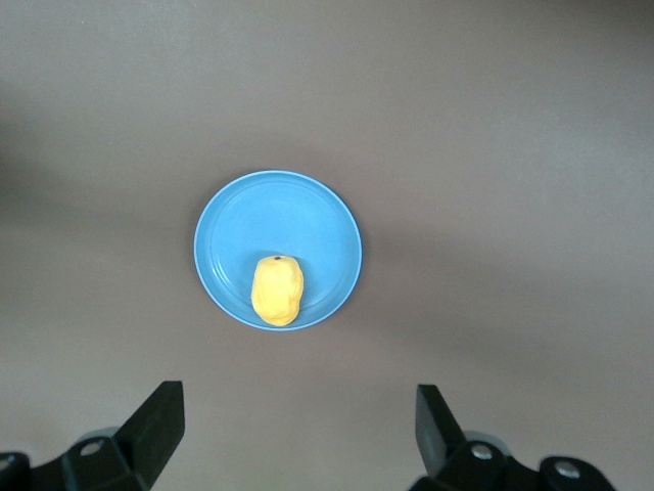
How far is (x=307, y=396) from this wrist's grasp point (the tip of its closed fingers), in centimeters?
41.0

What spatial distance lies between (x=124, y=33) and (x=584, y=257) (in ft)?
1.969

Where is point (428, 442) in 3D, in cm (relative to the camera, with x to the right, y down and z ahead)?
(3.2, 6.3, 12.7)

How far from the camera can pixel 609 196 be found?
1.555ft

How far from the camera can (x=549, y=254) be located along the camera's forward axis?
49.3 centimetres

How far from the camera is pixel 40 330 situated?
0.521m

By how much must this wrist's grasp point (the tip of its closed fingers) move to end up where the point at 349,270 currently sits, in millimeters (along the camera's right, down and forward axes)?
(35, -31, 316)

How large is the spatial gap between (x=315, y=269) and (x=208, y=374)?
0.214 metres

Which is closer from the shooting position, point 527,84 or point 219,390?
point 527,84

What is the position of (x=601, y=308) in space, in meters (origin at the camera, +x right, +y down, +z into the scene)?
(0.354, 0.080, 0.511)

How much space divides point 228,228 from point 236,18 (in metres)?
0.231

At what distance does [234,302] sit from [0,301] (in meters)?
0.309

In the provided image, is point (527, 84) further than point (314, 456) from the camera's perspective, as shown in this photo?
No

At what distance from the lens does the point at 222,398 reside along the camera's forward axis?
0.548 m

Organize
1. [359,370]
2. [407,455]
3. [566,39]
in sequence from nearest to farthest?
1. [566,39]
2. [359,370]
3. [407,455]

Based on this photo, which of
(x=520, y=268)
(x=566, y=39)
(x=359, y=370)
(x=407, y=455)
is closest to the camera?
(x=566, y=39)

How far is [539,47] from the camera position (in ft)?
1.413

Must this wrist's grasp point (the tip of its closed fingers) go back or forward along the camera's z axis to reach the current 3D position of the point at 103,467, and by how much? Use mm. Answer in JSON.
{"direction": "back", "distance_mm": 65}

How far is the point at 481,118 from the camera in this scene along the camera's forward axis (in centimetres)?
45.0

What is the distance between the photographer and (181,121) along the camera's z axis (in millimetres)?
451

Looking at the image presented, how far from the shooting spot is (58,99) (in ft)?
1.457

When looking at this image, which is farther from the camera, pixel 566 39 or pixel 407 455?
pixel 407 455

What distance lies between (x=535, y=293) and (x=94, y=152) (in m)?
0.569

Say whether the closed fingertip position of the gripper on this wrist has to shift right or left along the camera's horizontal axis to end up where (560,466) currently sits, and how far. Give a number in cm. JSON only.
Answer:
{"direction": "right", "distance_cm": 6.7}

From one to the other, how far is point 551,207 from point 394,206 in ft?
0.626

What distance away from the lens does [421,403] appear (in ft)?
0.451

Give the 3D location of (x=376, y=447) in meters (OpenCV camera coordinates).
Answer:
(0.068, 0.289, 0.568)
